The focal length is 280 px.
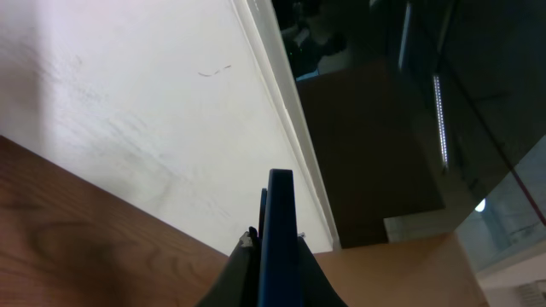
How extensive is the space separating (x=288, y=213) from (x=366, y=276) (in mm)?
970

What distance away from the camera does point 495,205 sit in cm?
259.3

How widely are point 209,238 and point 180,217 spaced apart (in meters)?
0.174

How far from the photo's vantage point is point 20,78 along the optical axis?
288 mm

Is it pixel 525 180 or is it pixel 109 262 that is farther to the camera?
pixel 525 180

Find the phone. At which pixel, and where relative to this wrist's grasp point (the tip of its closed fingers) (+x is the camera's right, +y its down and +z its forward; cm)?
[280, 230], offset (0.2, -1.2, -1.8)

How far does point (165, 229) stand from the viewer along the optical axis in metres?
0.654

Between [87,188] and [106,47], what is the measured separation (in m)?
0.304

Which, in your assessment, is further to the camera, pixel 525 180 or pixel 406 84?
pixel 525 180

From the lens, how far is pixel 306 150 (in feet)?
1.520

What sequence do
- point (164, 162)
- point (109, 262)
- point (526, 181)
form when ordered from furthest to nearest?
point (526, 181) → point (109, 262) → point (164, 162)

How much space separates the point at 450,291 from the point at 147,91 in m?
0.973

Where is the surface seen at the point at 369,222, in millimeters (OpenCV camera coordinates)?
(297, 214, 868)

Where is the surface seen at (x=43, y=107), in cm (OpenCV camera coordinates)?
(-27.3, -5.4, 32.4)

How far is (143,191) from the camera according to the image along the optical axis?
0.520 m

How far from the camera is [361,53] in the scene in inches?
13.91

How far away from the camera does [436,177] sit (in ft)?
2.167

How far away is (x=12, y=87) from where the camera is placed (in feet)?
0.974
